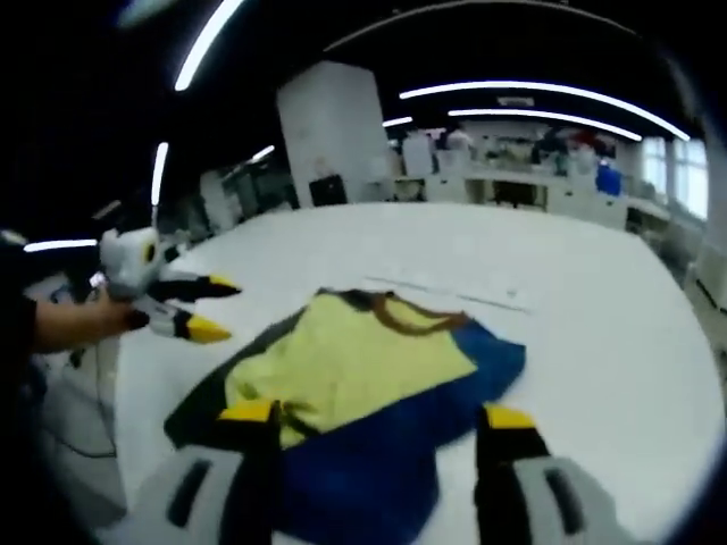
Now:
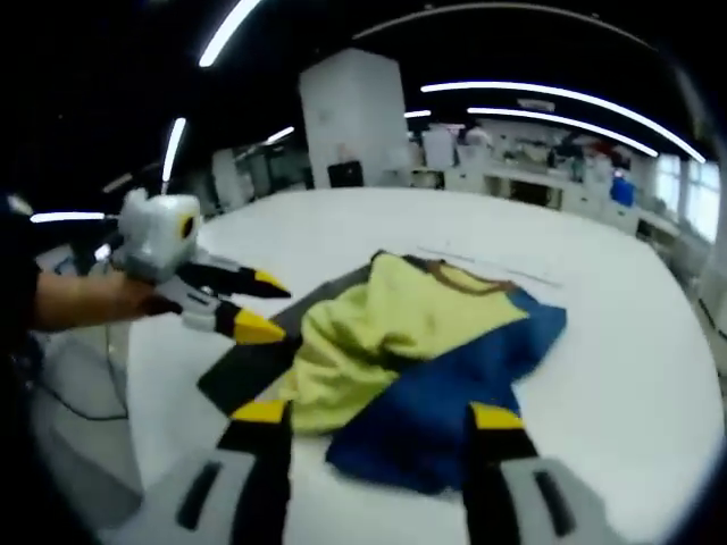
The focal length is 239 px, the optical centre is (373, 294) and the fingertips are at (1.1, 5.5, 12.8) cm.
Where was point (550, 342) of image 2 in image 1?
[504, 386]
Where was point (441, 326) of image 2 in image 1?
[367, 382]
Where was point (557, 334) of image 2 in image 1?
[513, 377]
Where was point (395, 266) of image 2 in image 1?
[328, 308]
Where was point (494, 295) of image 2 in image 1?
[439, 335]
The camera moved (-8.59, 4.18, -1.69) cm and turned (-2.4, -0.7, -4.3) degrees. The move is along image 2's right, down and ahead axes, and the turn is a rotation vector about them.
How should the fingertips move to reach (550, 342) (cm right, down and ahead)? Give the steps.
Match in image 1: (504, 386)
Lens distortion: too large to triangulate
Depth ≈ 20.2 cm
Right of the camera ≈ 19.1 cm
Down from the camera ≈ 5.2 cm
Offset = (right, down, depth) - fingertips = (19.1, 5.2, 20.2) - (1.1, 5.5, 12.8) = (18.0, -0.3, 7.4) cm
Between the fingers? no
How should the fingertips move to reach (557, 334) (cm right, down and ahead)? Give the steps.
Match in image 1: (513, 377)
Lens distortion: too large to triangulate
Depth ≈ 21.2 cm
Right of the camera ≈ 21.1 cm
Down from the camera ≈ 4.6 cm
Offset = (right, down, depth) - fingertips = (21.1, 4.6, 21.2) - (1.1, 5.5, 12.8) = (20.0, -0.9, 8.4) cm
Between the fingers? no
